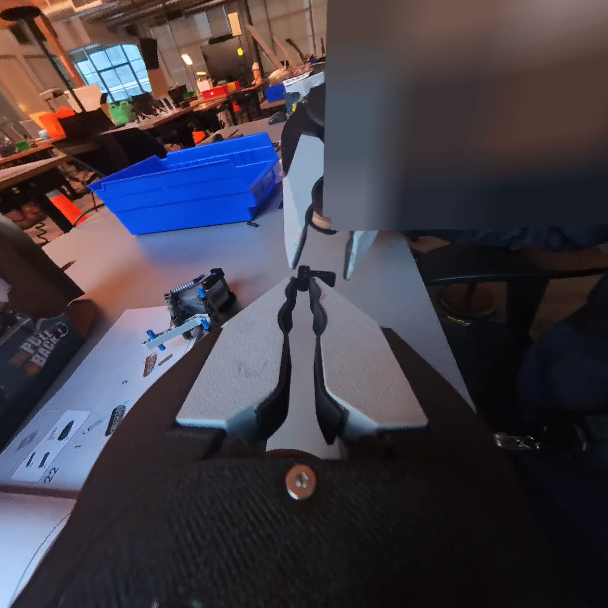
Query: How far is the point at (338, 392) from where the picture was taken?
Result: Approx. 0.072m
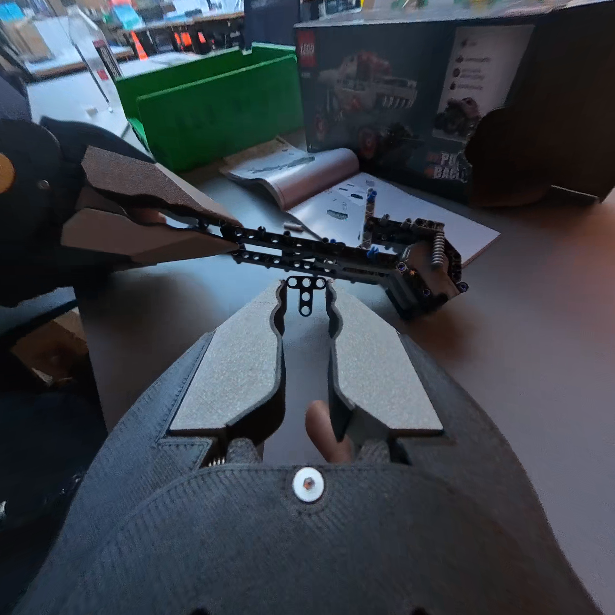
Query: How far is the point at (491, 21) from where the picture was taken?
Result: Approx. 0.193m
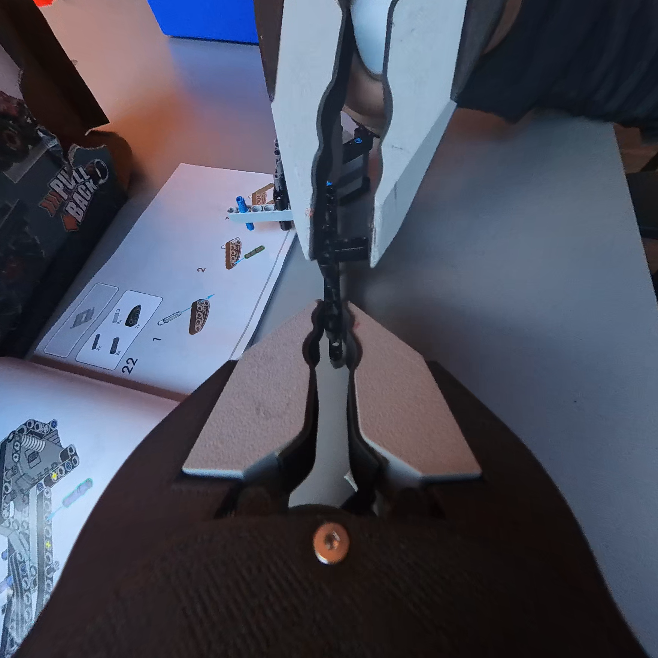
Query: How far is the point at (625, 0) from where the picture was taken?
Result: Approx. 0.200m
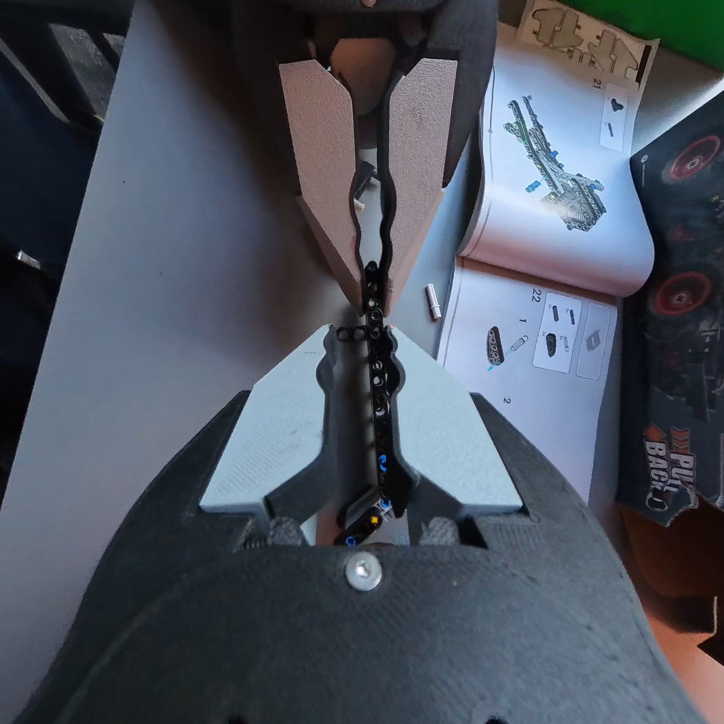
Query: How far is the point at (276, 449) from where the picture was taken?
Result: Approx. 0.076m
